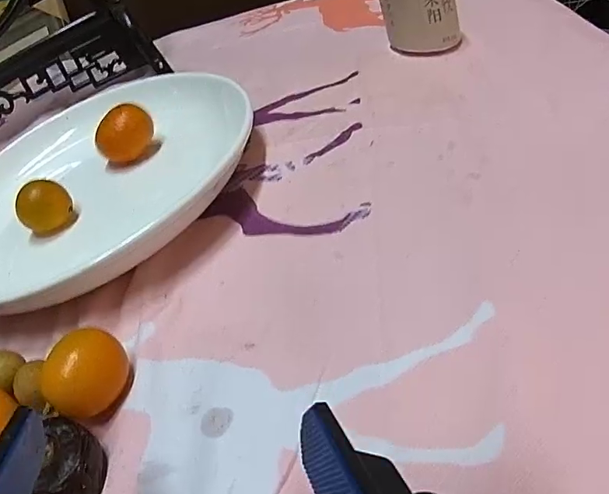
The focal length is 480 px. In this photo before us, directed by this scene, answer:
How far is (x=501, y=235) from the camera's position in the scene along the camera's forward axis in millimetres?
208

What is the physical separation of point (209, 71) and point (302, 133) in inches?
7.65

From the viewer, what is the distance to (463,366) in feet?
0.55

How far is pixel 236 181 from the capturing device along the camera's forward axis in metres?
0.29

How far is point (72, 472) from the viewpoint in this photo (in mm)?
144

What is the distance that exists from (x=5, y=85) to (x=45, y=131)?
0.14 m

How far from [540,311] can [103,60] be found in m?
0.50

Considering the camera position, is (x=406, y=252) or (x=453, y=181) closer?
(x=406, y=252)

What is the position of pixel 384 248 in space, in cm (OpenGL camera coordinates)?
(3.7, 0.0, -22.0)

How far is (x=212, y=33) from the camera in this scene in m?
0.55

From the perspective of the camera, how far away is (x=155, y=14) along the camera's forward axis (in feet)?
3.53

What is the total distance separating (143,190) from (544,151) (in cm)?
24.8

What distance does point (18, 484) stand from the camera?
0.08 m

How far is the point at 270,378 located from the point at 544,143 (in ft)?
0.67

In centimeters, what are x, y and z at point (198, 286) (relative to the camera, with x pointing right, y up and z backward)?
(-5.1, -1.9, -22.8)

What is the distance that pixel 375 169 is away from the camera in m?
0.26

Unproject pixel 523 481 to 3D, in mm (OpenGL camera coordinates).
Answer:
(76, -71, -130)

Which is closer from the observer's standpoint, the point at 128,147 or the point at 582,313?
the point at 582,313

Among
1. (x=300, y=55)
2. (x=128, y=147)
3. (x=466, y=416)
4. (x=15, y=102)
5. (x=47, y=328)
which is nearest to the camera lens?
(x=466, y=416)

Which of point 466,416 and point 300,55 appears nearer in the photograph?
point 466,416

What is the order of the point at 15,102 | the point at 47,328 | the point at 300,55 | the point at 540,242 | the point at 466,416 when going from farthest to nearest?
the point at 15,102 → the point at 300,55 → the point at 47,328 → the point at 540,242 → the point at 466,416

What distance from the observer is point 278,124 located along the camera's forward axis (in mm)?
326

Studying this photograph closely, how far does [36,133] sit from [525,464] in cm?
42.7
